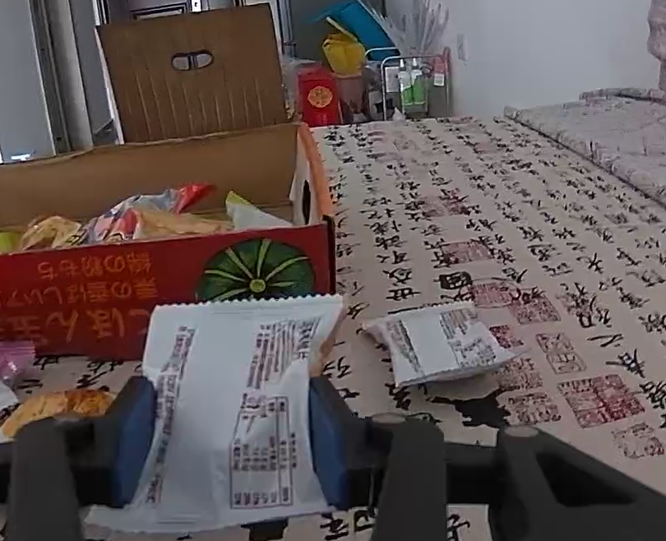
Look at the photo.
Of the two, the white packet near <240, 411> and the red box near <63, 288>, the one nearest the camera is the white packet.
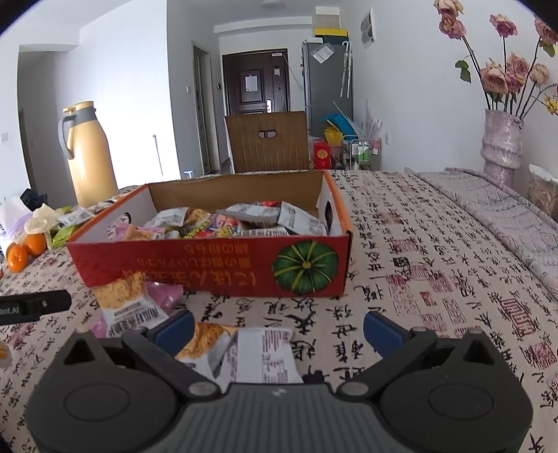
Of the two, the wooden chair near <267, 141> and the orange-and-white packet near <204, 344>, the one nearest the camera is the orange-and-white packet.
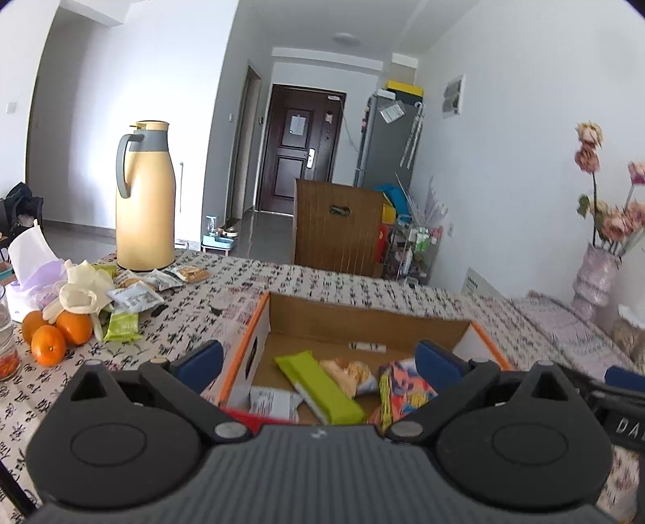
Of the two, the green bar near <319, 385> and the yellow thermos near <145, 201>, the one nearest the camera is the green bar.
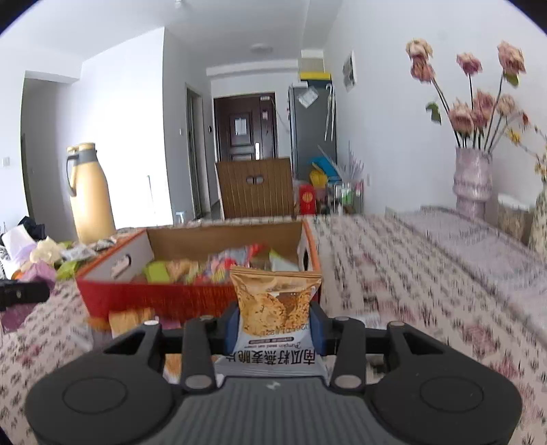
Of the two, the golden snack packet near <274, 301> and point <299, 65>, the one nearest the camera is the golden snack packet near <274, 301>.
